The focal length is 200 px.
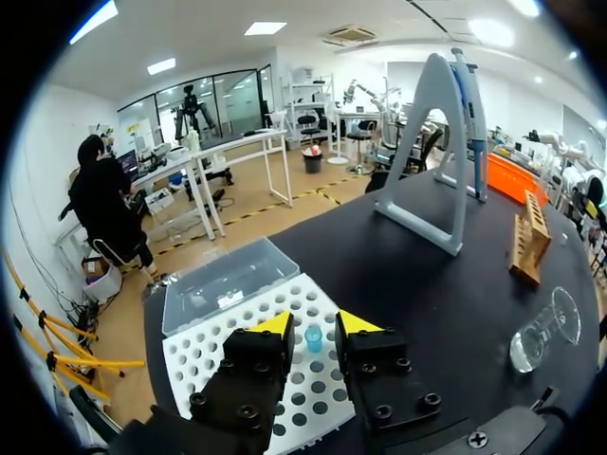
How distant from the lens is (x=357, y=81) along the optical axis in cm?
209.5

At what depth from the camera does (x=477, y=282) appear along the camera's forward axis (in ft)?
0.651

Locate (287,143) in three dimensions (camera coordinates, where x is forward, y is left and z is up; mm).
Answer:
(3809, 517, 1928)

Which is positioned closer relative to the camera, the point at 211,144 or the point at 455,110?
the point at 455,110

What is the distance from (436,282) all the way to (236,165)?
378.0cm

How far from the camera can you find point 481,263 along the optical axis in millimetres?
224

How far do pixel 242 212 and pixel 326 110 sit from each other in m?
1.970

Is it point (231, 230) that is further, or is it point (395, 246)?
point (231, 230)

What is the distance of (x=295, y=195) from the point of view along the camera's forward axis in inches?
84.40

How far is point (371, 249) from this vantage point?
0.874 ft

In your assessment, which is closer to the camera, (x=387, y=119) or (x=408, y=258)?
(x=408, y=258)

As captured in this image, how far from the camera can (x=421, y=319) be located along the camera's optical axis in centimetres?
17.5

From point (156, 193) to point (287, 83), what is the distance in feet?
11.589

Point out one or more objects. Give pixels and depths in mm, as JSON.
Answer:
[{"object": "tip box", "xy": [204, 355], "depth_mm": 98}]

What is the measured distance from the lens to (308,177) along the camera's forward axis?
8.301ft

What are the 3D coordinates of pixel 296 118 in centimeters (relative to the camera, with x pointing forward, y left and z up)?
(388.5, 36.6, 261.1)

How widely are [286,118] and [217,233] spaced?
3543mm

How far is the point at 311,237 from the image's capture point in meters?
0.295
